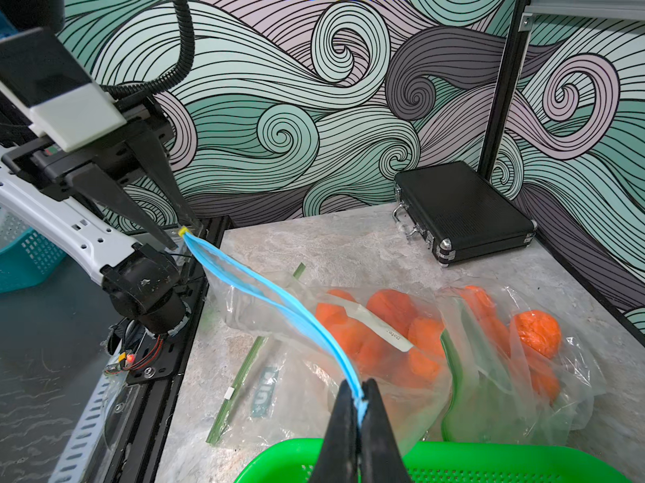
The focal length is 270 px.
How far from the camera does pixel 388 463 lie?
2.33 inches

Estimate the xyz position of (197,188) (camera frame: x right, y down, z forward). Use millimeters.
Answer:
(-307, -126, 724)

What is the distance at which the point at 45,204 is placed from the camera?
1.278ft

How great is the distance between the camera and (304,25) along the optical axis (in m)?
0.543

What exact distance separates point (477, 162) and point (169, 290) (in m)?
0.816

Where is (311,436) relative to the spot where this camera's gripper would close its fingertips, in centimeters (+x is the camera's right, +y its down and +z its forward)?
(-2.5, 19.1, 27.0)

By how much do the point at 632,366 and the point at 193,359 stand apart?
2.232 feet

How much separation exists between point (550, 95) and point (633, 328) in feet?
1.463

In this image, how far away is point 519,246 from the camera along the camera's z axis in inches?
21.01

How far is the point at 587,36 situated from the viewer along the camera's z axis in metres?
0.427

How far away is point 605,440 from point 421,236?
1.356 feet

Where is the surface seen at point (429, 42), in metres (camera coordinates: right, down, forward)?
(0.239, -0.413, 0.575)

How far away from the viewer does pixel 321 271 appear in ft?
1.883

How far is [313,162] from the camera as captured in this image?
713mm

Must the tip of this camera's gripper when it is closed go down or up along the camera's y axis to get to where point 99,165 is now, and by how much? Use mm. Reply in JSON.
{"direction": "up", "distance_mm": 104}

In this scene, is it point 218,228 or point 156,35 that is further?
point 218,228

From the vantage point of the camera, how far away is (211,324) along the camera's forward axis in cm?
51.7

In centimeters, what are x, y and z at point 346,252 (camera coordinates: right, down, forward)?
(5.7, 2.4, 60.4)

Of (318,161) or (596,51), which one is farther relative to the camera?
(318,161)

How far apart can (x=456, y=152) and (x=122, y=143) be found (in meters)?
0.756

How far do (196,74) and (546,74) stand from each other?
0.730m

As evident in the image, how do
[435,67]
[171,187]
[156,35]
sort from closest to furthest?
[171,187] < [156,35] < [435,67]

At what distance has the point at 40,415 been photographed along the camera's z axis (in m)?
0.448

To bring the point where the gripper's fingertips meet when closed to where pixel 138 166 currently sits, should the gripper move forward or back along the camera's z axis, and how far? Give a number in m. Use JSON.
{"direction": "forward", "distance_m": 0.151}

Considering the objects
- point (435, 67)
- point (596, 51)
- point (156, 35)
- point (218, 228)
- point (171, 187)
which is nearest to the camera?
point (171, 187)

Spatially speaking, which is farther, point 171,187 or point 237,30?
point 237,30

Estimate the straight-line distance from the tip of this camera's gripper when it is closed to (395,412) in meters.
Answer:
0.197
